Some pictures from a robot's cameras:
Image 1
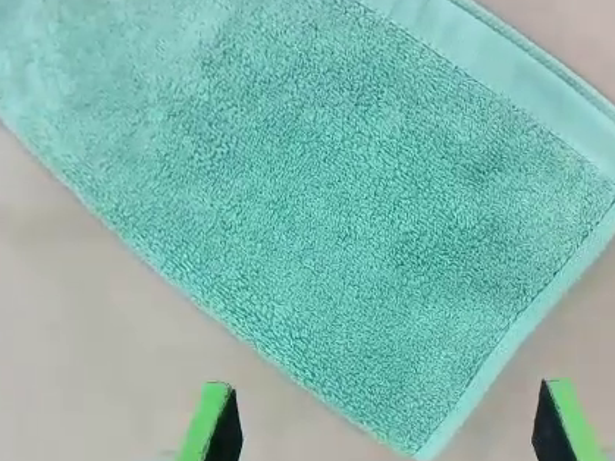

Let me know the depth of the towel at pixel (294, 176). 22.6 cm.
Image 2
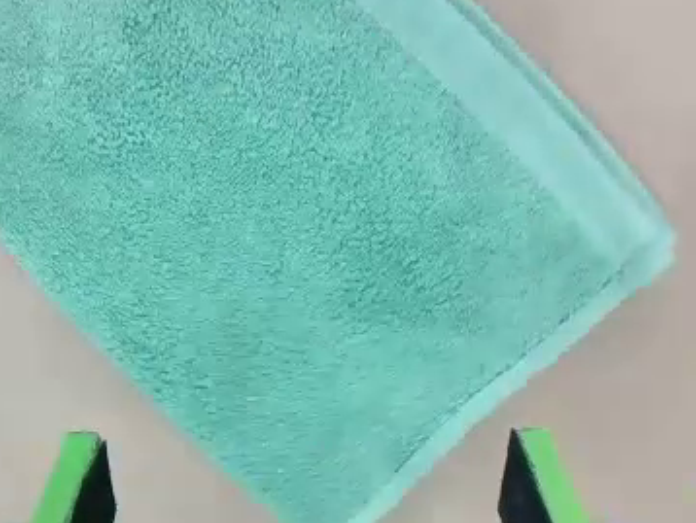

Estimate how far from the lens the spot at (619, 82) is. 21.1 cm.
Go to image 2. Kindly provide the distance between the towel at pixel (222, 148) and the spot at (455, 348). 10.3 cm.
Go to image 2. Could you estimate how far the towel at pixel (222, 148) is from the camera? 23.0 cm.
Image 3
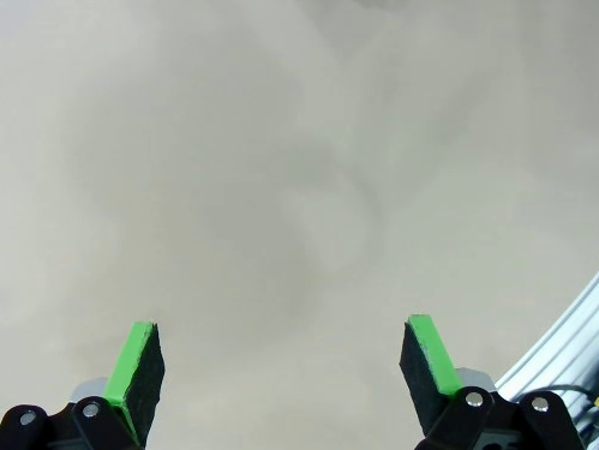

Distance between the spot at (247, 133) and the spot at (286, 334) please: 14.6 cm.
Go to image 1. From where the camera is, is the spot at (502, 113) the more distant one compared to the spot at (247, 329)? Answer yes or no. No.
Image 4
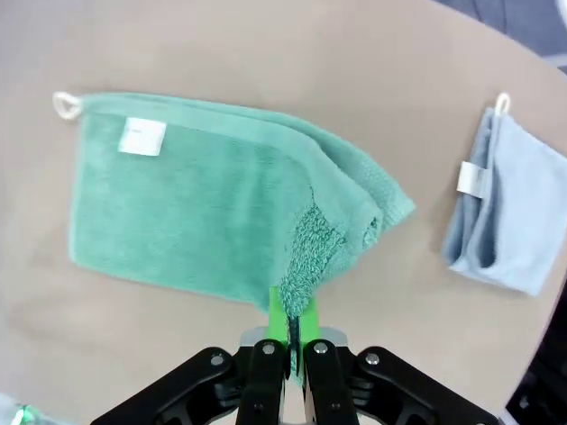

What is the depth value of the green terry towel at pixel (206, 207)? 28.1 cm.
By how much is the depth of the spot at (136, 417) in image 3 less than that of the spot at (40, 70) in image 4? 13.3 cm.
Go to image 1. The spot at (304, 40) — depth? 21.5 cm.
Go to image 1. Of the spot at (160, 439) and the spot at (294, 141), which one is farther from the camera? The spot at (160, 439).
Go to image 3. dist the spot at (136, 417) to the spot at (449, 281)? 25.3 cm.
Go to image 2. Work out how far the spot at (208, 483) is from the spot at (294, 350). 6.6 cm.
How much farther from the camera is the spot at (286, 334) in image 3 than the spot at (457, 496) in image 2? 6.6 cm.
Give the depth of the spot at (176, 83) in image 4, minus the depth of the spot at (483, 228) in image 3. -4.2 cm.
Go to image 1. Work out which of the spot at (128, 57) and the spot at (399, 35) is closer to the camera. The spot at (399, 35).
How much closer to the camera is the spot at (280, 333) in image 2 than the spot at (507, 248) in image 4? 3.6 cm.
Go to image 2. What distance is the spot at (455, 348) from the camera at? 23.4 cm.
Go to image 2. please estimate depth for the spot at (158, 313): 24.4 cm.
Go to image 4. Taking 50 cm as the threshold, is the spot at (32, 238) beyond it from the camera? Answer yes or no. No.
